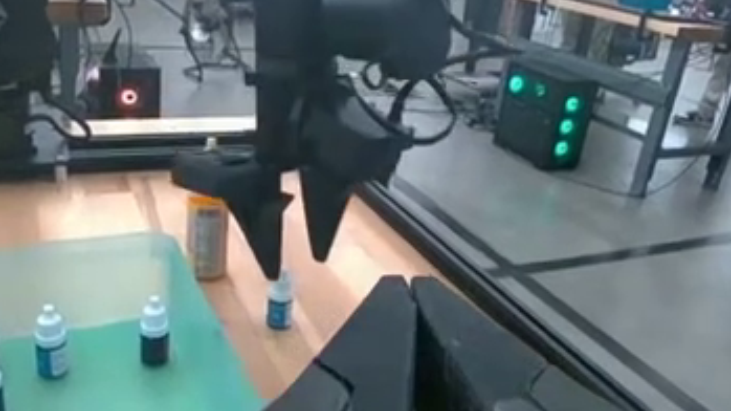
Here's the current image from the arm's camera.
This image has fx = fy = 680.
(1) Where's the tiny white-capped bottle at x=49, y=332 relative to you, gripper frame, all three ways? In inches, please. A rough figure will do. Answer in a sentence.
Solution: From the current fingertip position, the tiny white-capped bottle at x=49, y=332 is reached by moving 8 in to the left, 7 in down and 11 in forward.
